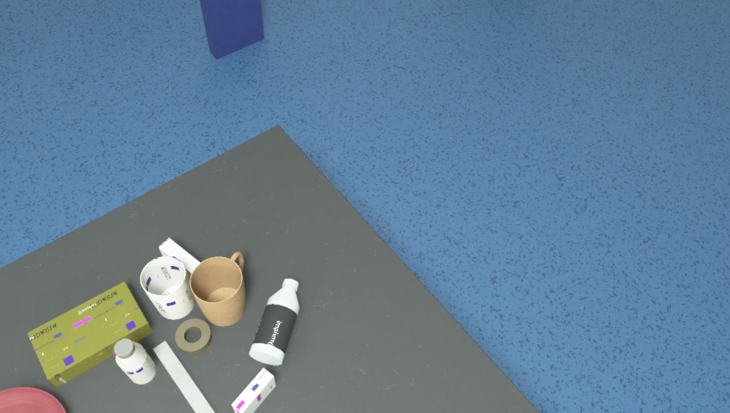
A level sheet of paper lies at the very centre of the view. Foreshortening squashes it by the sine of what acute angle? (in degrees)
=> approximately 56 deg
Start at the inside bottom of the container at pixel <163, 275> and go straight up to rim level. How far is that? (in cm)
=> approximately 11 cm
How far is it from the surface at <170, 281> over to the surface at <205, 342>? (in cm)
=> approximately 15 cm
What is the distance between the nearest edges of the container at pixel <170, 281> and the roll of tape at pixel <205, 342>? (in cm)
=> approximately 2 cm
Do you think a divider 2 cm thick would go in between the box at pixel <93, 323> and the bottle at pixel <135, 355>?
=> yep
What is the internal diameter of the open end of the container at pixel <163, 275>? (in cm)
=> approximately 8 cm
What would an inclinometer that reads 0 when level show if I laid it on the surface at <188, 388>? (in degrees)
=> approximately 0 deg
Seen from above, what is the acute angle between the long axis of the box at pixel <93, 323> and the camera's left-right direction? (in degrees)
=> approximately 36 deg
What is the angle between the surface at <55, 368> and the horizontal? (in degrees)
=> approximately 1 deg
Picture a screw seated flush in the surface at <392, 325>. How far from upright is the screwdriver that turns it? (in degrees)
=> approximately 0 deg
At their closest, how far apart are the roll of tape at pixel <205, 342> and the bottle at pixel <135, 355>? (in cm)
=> approximately 5 cm
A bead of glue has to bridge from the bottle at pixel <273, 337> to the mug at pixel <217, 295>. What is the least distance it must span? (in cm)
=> approximately 4 cm
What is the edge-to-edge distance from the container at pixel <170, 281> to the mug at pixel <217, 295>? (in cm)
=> approximately 1 cm
